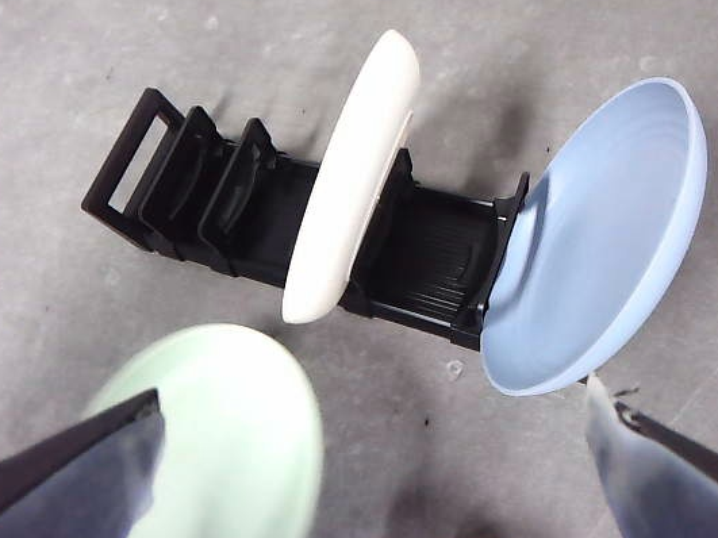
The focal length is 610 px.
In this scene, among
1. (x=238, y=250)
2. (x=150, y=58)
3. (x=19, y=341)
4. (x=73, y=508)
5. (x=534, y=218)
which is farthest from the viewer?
(x=150, y=58)

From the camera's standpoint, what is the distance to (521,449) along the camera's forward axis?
1.345ft

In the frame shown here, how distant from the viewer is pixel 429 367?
0.45 m

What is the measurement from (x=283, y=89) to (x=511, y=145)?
22.4 cm

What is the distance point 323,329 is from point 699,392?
0.27 m

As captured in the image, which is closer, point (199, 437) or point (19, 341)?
point (199, 437)

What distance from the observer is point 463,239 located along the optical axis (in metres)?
0.47

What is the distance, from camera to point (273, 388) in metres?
0.39

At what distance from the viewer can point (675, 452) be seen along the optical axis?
0.10 m

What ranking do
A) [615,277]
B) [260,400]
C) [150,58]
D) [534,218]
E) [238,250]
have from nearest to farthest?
[615,277]
[260,400]
[534,218]
[238,250]
[150,58]

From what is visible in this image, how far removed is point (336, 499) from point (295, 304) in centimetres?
16.5

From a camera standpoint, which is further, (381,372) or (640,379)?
(381,372)

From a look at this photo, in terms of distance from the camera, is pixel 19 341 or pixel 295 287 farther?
pixel 19 341

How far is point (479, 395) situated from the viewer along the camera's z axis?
0.43 m

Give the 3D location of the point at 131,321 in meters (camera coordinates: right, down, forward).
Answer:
(-0.194, 0.045, 0.530)

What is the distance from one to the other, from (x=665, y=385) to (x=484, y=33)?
33.9 centimetres

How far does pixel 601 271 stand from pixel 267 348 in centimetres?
21.1

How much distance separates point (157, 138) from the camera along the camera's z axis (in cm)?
59.1

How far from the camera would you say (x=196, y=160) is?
0.52 metres

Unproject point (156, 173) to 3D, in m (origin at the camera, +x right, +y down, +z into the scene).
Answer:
(-0.161, -0.075, 0.494)

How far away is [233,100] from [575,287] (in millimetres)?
379

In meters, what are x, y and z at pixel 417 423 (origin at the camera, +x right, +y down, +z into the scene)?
(0.042, 0.112, 0.435)

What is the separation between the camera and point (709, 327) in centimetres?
40.7
